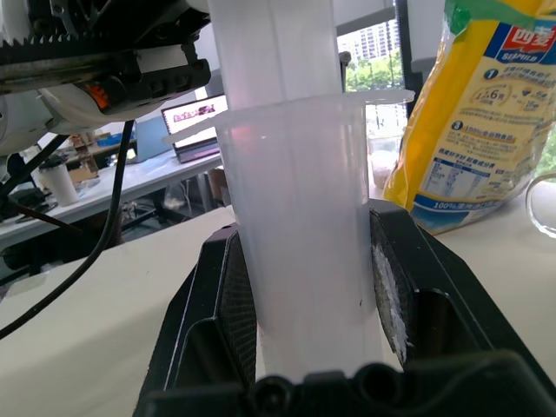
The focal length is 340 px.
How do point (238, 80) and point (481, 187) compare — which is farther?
point (481, 187)

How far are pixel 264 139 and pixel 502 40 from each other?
283 mm

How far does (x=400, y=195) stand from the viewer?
356 millimetres

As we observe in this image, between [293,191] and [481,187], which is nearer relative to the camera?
[293,191]

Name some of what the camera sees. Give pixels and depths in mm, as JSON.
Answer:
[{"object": "yellow packet", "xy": [481, 113], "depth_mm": 288}]

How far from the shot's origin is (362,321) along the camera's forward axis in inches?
3.47

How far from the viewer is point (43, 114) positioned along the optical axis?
18.0cm

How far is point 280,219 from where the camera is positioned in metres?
0.077

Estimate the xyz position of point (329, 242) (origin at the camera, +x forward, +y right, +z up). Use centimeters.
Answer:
(7.8, 1.3, -0.8)

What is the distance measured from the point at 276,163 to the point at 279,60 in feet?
0.072

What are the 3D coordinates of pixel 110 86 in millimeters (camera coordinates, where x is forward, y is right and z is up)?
(110, -53, 39)

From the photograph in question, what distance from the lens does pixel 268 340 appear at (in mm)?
91

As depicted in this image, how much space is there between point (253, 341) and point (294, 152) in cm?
4.4

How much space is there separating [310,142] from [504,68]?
0.914 ft

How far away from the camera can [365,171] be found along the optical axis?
0.081 meters

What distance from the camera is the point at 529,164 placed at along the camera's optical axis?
1.148 ft

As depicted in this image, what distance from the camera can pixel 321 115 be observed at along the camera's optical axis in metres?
0.071

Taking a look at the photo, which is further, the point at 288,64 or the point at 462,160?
the point at 462,160
